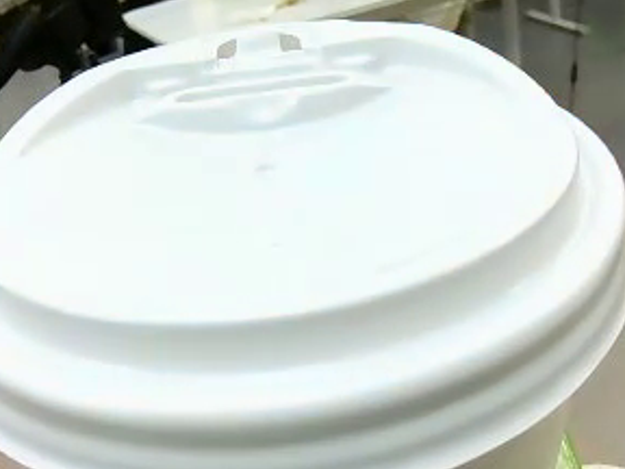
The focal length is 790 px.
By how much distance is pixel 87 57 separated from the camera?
556 mm

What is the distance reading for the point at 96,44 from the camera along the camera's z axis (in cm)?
56.0

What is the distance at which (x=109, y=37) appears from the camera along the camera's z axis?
0.56 metres

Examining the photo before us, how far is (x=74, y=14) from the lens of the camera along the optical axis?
0.54 meters

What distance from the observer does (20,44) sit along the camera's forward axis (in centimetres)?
49.6

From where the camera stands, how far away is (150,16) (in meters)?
1.94

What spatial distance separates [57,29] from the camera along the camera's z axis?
53.0 centimetres
